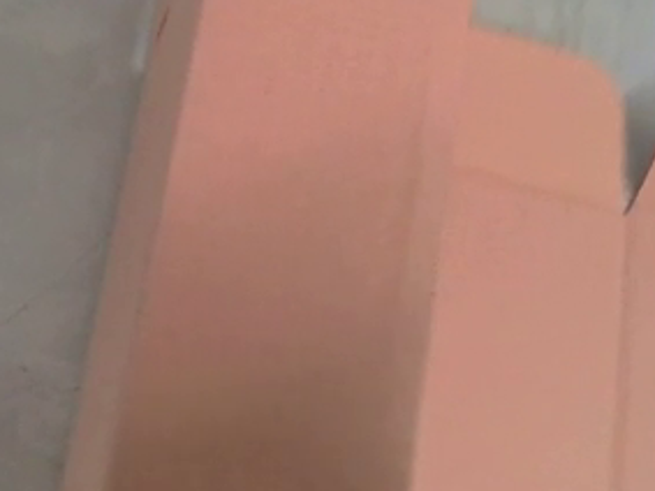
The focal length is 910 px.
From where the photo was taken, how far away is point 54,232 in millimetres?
213

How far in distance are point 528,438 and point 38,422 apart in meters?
0.125

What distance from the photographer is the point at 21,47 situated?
21.9 cm

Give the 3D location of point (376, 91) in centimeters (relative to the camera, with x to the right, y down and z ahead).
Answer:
(0.7, -2.2, 12.9)

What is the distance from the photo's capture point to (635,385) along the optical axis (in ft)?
0.848

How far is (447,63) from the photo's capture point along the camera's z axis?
13.4 cm

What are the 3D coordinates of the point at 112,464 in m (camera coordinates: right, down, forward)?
(-0.027, 0.027, 0.111)

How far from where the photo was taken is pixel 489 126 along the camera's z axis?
258mm

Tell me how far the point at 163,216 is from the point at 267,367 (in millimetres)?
24

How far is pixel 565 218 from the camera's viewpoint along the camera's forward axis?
261mm

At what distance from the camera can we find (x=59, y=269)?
21.2cm

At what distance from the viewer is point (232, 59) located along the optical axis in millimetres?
123

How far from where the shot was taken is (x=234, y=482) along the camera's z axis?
115mm

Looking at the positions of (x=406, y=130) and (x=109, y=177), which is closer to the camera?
(x=406, y=130)

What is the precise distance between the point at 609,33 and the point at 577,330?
0.298ft

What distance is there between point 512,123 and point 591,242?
40mm

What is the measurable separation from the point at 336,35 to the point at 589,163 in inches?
6.16

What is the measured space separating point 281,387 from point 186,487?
0.057ft

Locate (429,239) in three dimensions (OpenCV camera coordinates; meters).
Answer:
(0.014, -0.001, 0.129)

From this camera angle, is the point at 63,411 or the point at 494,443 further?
the point at 494,443

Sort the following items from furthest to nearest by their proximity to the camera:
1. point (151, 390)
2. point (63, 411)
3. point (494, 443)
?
point (494, 443) > point (63, 411) > point (151, 390)

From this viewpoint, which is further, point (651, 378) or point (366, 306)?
point (651, 378)

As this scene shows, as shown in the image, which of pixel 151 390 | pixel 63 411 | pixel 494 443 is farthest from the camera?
pixel 494 443
